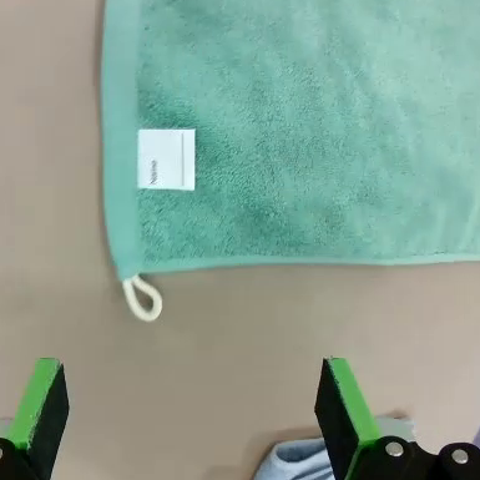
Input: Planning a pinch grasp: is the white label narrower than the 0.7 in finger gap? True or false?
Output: False
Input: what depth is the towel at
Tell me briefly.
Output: Approximately 9.9 in.
